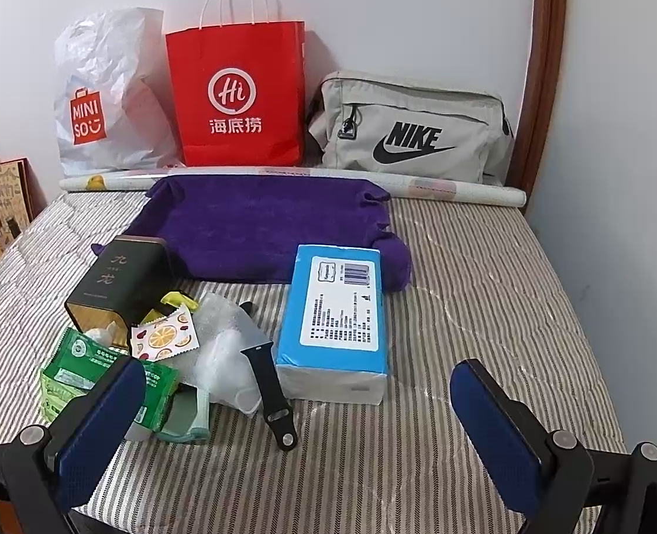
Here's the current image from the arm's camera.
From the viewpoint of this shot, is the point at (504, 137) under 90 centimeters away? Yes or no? Yes.
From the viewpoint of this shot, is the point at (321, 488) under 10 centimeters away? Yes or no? No.
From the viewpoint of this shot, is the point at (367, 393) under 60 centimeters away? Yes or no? Yes.
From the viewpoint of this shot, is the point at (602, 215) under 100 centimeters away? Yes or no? Yes.
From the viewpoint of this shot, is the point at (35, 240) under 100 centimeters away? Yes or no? Yes.
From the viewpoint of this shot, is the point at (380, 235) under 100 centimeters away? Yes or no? Yes.
